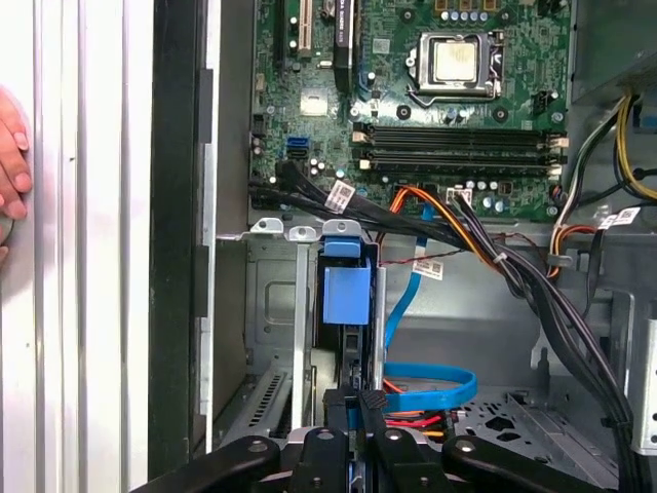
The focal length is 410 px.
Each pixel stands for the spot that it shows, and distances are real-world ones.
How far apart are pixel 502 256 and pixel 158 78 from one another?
8.72 inches

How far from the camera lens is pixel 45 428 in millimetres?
367

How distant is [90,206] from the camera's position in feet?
1.168

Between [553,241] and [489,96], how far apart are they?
122mm

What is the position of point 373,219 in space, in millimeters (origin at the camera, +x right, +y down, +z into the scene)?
(30, -21, 263)

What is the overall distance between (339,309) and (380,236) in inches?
3.88

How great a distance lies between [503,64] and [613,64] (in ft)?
0.237

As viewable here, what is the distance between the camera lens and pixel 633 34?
254mm

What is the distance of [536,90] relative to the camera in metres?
0.314

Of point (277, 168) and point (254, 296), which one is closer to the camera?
point (277, 168)

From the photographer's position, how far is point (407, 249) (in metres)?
0.329

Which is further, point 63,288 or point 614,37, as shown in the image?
point 63,288

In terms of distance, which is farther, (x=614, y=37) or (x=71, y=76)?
(x=71, y=76)

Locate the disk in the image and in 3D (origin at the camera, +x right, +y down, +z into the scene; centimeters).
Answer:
(346, 289), at (0.9, 1.7, 18.7)

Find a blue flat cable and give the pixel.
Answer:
[436,397]

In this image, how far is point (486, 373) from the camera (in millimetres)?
342

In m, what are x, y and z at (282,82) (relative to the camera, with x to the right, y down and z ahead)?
(-0.035, -0.135, 0.324)

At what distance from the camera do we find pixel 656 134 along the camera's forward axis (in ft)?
1.050

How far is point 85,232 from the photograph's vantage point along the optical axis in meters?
0.357
